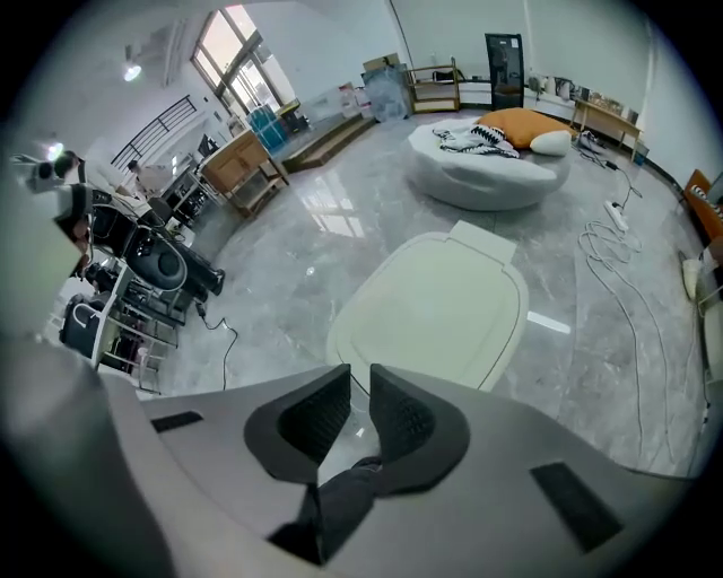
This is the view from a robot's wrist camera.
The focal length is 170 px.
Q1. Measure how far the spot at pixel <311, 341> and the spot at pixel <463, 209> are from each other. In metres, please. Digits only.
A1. 0.962

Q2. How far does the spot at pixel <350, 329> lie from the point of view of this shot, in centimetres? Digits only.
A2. 23.1

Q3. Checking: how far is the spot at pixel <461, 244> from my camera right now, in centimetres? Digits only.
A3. 23.3

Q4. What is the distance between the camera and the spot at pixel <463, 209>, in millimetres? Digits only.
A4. 751

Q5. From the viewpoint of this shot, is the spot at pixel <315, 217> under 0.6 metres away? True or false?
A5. False.

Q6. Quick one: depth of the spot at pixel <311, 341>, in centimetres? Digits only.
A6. 70.6

